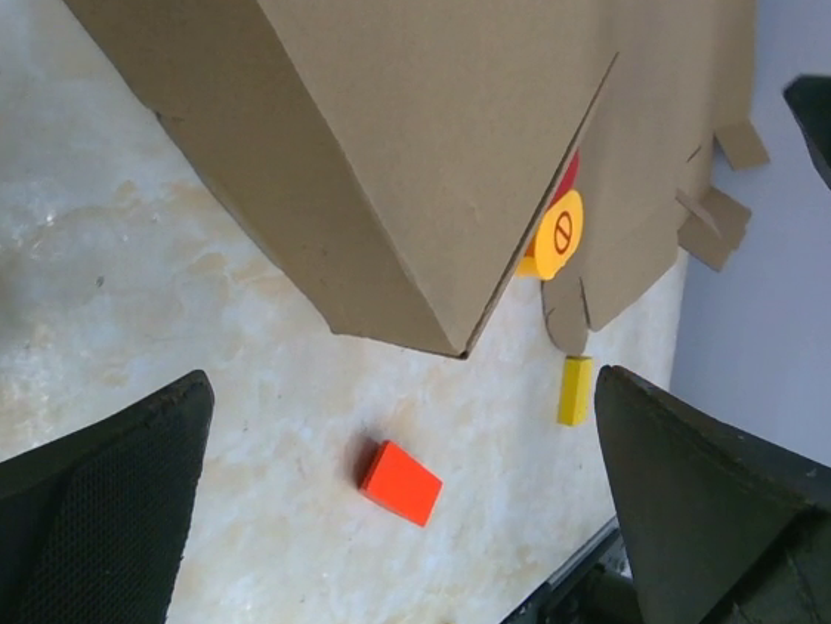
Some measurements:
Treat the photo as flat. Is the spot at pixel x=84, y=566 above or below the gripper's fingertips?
Below.
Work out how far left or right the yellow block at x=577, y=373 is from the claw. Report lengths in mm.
125 mm to the right.
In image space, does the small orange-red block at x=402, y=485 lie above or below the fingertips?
Below.
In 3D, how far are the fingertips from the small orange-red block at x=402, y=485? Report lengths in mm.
154 mm.
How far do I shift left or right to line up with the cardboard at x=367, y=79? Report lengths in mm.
10 mm to the left.
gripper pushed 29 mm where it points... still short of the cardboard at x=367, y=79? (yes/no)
Yes.
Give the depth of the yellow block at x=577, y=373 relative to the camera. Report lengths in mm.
471 mm.
